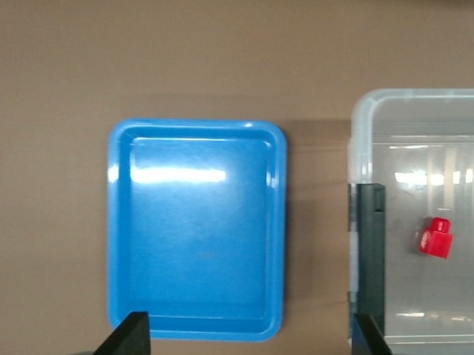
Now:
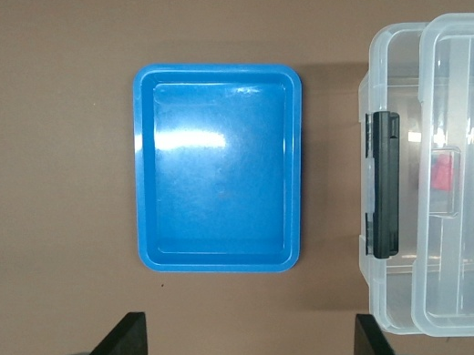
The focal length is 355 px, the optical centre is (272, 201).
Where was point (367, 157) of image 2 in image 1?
[351, 231]
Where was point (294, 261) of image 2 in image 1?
[276, 330]
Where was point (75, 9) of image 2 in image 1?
[56, 62]
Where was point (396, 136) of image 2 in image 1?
[381, 210]
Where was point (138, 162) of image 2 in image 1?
[112, 218]
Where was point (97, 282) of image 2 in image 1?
[63, 346]
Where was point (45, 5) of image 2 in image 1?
[26, 57]
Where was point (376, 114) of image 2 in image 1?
[359, 185]
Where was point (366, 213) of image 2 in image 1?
[350, 291]
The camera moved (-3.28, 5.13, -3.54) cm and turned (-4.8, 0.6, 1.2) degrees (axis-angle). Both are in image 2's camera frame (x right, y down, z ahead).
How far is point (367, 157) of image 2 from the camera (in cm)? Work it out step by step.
In image 1: (351, 231)
Lens distortion: small
With the camera's turn undone = (351, 231) rotated by (4.8, -0.6, -1.2) degrees = (347, 200)
Parallax in y = 200 - 157 = 43 px
Pixels from centre = 200 - 201 = -1 px
Depth = (focal length * move down - pixels from centre * move ahead) / parallax = (355 * 5.13 - (-1) * (-3.54)) / 43 = (1821.15 - 3.54) / 43 = 1817.61 / 43 = 42.3 cm
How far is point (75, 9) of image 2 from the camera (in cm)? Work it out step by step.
In image 1: (56, 62)
Lens distortion: small
With the camera's turn undone = (56, 62) rotated by (4.8, -0.6, -1.2) degrees = (39, 30)
Parallax in x = 39 - 75 = -36 px
Pixels from centre = 39 - 272 = -233 px
Depth = (focal length * move right - pixels from centre * move ahead) / parallax = (355 * (-3.28) - (-233) * (-3.54)) / (-36) = (-1164.4 - 824.82) / (-36) = -1989.22 / (-36) = 55.3 cm
